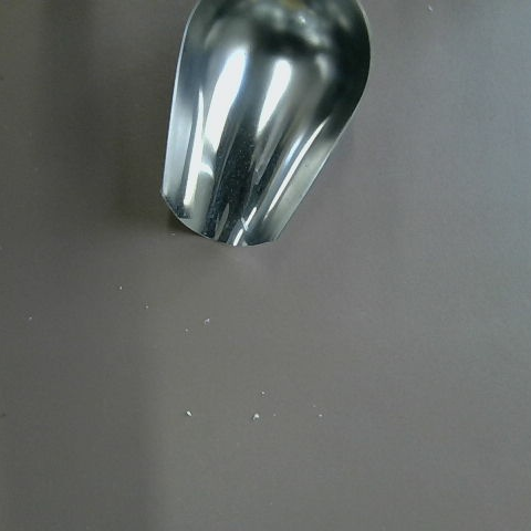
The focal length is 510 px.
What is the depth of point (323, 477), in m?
0.30
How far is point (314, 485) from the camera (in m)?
0.30
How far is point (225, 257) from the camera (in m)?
0.30
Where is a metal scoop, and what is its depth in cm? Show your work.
Position in the image: (273, 71)
Edge pixels: (173, 106), (342, 129)
Size in pixels = √((342 - 173)² + (129 - 106)²) = 171 px
Real size ≈ 9.0 cm
Distance from the camera = focal length · real size / size in pixels = 510 · 9.0 / 171 = 26.8 cm
